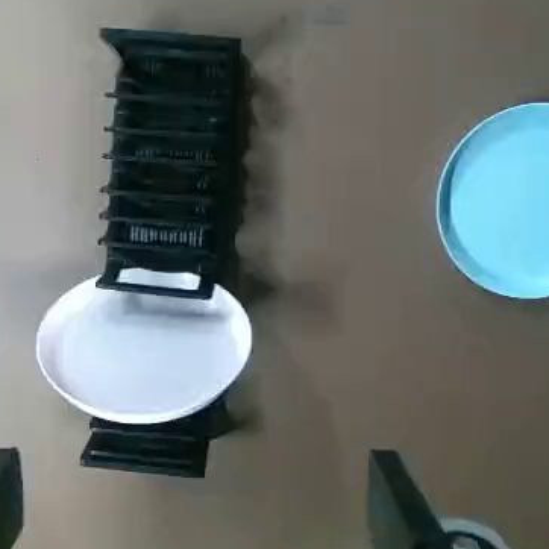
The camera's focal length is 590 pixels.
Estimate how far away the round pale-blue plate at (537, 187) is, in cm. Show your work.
True size ≈ 18.6 cm
Edge pixels: (537, 103), (537, 298)
Size in the image = 298 − 103 = 195 px
Distance = focal length × true size / size in the image = 590 × 18.6 / 195 = 56.3 cm
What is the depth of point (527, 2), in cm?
54.3
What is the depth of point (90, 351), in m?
0.52
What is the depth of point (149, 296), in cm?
56.5
